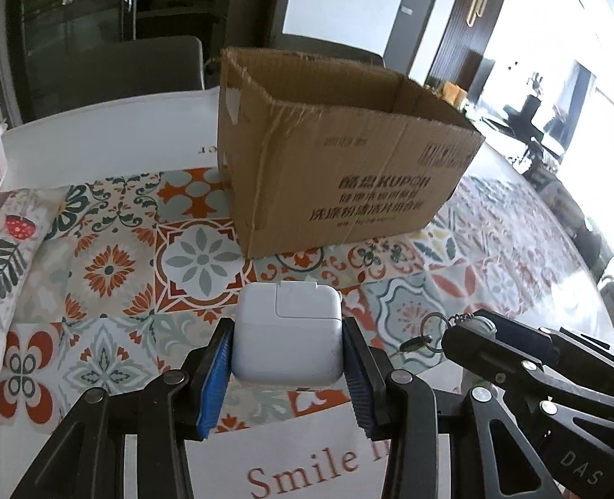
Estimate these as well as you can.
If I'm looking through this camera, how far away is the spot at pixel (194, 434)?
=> Roughly 60 millimeters from the viewpoint.
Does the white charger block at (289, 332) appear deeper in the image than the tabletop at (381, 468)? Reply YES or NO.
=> NO
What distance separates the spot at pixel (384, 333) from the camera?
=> 239 millimeters.
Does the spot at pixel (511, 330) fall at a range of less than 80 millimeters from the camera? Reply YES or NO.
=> NO
